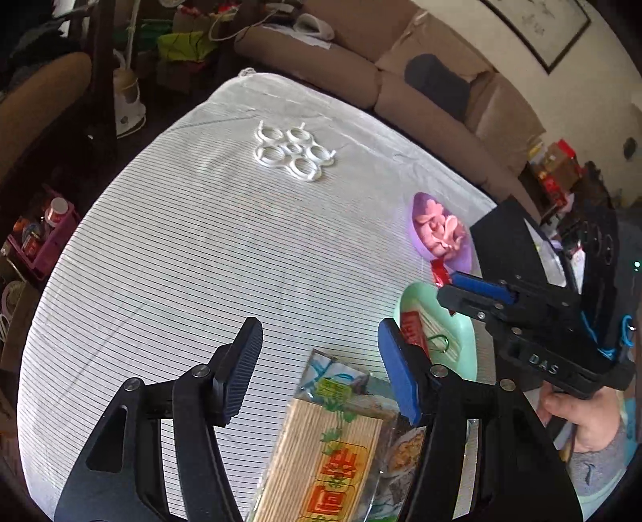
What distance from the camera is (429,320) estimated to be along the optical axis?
253 millimetres

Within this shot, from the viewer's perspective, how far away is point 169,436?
0.371 ft

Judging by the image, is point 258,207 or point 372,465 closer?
point 372,465

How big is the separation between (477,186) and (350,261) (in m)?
1.10

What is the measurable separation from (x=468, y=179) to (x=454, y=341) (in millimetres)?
993

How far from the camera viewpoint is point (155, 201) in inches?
7.54

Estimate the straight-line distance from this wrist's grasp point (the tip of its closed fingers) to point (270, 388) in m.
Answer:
0.08

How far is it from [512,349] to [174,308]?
226mm

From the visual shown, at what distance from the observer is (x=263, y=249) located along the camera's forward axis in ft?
0.71

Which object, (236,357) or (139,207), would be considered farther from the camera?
(139,207)

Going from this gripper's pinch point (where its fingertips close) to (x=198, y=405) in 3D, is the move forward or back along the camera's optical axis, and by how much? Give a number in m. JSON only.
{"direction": "back", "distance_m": 0.073}

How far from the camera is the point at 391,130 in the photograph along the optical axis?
43.6cm

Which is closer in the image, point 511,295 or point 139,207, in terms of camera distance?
point 511,295

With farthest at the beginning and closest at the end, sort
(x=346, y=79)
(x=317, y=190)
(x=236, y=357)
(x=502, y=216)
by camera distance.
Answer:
(x=346, y=79) → (x=502, y=216) → (x=317, y=190) → (x=236, y=357)

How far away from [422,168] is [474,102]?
1283mm

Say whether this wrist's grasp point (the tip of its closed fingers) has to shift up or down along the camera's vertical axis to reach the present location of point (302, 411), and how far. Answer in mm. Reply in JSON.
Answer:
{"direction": "down", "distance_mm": 78}

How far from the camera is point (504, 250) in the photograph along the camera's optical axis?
0.33 meters

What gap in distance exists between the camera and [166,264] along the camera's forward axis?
0.566 ft

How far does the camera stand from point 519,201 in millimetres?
1011

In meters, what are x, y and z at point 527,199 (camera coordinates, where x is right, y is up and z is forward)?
(1.265, 0.361, 1.078)

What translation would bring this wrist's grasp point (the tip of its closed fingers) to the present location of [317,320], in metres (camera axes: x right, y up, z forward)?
(-0.001, -0.018, 0.077)

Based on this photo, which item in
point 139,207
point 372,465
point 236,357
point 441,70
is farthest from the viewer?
point 441,70

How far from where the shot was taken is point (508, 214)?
1.110 feet

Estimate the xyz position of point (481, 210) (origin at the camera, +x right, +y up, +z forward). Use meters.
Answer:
(0.395, 0.117, 0.500)

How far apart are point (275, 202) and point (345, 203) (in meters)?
0.09

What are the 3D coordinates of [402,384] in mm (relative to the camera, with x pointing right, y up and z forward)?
(30, -46, 79)

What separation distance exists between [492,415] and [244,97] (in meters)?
0.44
